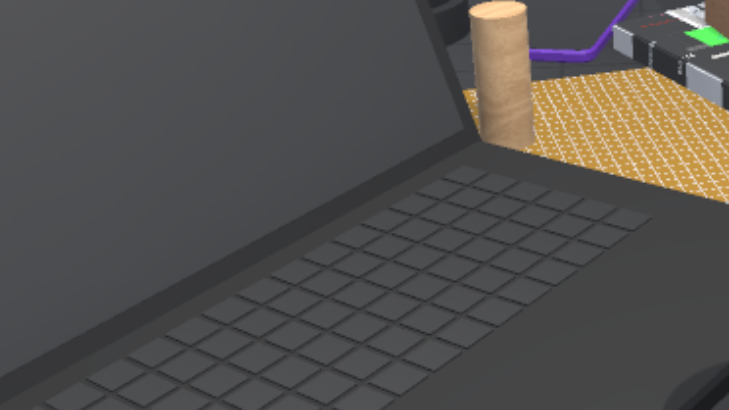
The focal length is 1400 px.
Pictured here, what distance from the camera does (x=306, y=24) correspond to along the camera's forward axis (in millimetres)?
657

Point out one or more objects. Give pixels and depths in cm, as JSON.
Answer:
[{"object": "cylinder", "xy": [502, 73], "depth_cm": 71.4}]

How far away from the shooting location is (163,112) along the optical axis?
603 millimetres

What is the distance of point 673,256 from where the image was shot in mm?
584

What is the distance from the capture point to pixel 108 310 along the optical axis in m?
0.58

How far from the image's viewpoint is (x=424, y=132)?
0.69 m

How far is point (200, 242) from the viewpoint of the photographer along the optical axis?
0.61m

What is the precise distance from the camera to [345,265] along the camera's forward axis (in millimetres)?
609

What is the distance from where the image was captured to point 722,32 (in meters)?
0.81
